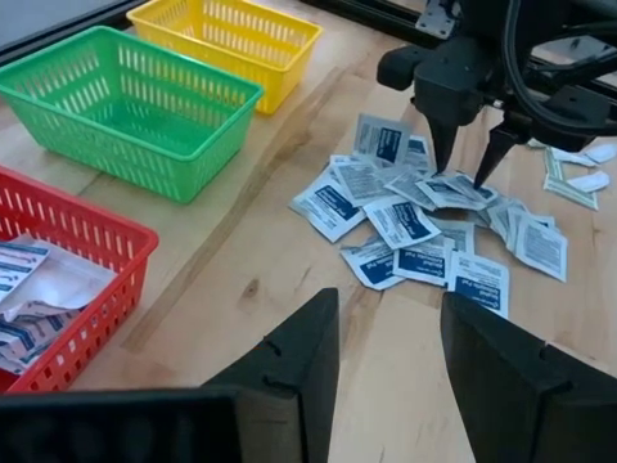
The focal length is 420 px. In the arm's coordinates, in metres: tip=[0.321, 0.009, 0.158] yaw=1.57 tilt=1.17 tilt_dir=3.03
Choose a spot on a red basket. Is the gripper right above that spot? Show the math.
Red basket: at (0, 206)
Spot straight below the gripper: below the picture
Gap right in the picture ≈ -0.194 m
Gap up in the picture ≈ 0.118 m
Picture right, in the arm's axes = (cos(yaw), sin(yaw)) = (cos(1.57), sin(1.57)) = (0.001, 1.000)
Picture up, in the arm's axes = (-sin(yaw), cos(yaw)) = (-1.000, 0.001)
Move = gap right * picture right + gap up * picture up = -0.194 * (0.001, 1.000) + 0.118 * (-1.000, 0.001) = (-0.118, -0.194) m
New position = tip + move = (0.321, 0.009) + (-0.118, -0.194) = (0.203, -0.185) m
Distance to move = sqrt((-0.118)^2 + (-0.194)^2) = 0.227 m
Lined up (within 0.02 m)? 0.227 >= 0.02, so no
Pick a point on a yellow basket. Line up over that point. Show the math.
Yellow basket: at (252, 40)
Spot straight below the gripper: below the picture
Gap right in the picture ≈ -0.105 m
Gap up in the picture ≈ 0.412 m
Picture right, in the arm's axes = (cos(yaw), sin(yaw)) = (cos(1.57), sin(1.57)) = (0.001, 1.000)
Picture up, in the arm's axes = (-sin(yaw), cos(yaw)) = (-1.000, 0.001)
Move = gap right * picture right + gap up * picture up = -0.105 * (0.001, 1.000) + 0.412 * (-1.000, 0.001) = (-0.412, -0.105) m
New position = tip + move = (0.321, 0.009) + (-0.412, -0.105) = (-0.091, -0.096) m
Distance to move = sqrt((-0.412)^2 + (-0.105)^2) = 0.425 m
Lined up already (within 0.02 m)? 0.425 >= 0.02, so no
